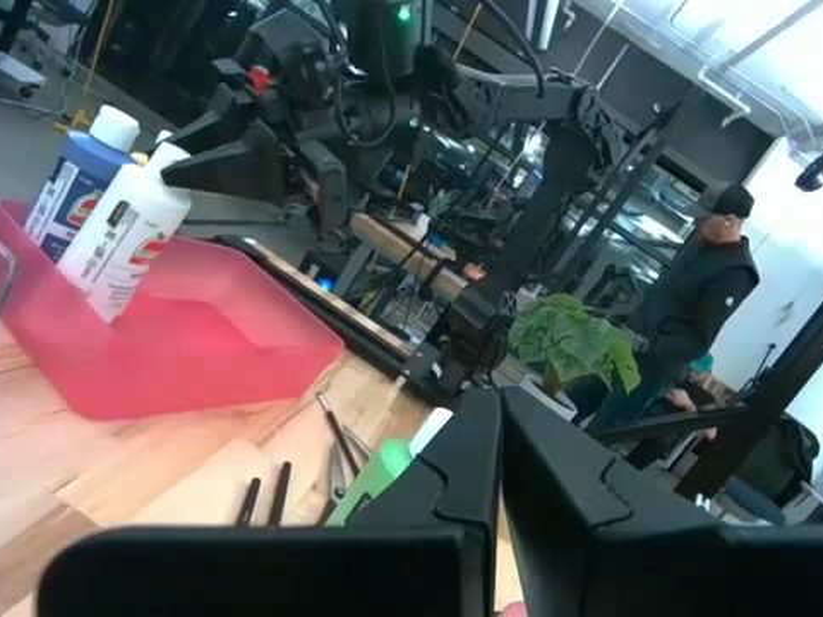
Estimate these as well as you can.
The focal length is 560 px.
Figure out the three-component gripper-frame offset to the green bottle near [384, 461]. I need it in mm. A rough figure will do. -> left by 43 mm; down by 97 mm; forward by 121 mm
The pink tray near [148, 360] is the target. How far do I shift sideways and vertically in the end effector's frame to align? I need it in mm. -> left by 207 mm; down by 94 mm
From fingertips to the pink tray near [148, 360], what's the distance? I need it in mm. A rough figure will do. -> 320 mm
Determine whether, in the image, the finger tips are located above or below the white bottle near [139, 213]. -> below
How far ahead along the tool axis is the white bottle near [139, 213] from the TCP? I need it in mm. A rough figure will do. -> 273 mm
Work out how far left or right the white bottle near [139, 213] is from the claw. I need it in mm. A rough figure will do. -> left by 223 mm
